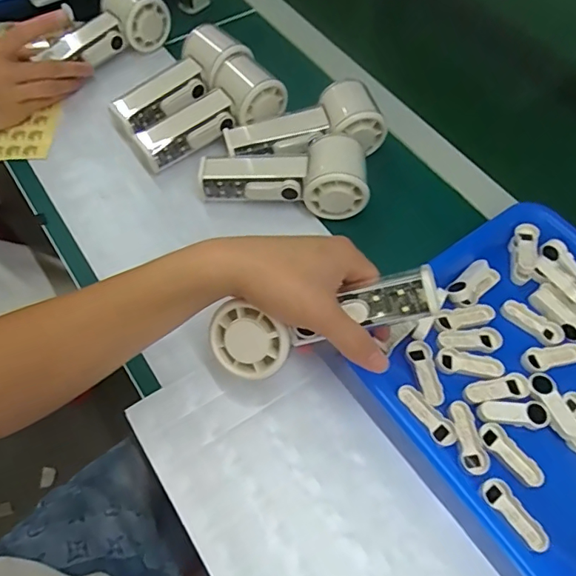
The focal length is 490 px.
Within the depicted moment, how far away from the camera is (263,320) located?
1.074ft

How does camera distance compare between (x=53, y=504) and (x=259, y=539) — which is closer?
(x=259, y=539)

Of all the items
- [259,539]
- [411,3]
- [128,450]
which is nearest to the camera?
[259,539]

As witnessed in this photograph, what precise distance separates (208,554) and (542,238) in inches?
14.66

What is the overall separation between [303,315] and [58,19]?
1.252 ft

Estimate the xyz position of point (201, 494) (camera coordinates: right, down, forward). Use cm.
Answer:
(-6.0, 14.2, 33.5)

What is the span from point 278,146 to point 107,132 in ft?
0.624

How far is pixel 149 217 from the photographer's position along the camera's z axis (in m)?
0.465

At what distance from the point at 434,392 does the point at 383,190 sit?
0.972ft

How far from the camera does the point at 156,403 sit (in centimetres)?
36.5

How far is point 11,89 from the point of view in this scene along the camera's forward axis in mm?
473

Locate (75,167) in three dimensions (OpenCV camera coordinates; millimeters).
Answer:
(-210, -119, 481)

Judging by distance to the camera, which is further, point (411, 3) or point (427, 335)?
point (411, 3)

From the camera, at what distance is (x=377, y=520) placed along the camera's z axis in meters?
0.330

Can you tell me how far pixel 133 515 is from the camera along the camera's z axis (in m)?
0.530

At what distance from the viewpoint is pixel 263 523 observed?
32.6 cm

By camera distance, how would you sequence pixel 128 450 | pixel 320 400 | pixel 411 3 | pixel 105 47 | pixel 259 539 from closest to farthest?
pixel 259 539
pixel 320 400
pixel 105 47
pixel 128 450
pixel 411 3

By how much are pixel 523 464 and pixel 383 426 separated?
0.098 m

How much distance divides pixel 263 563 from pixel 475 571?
138mm

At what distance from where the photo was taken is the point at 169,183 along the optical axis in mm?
463

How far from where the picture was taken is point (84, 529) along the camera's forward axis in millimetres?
504

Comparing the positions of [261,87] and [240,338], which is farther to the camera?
[261,87]

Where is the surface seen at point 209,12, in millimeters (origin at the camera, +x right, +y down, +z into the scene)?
(-98, -343, 607)
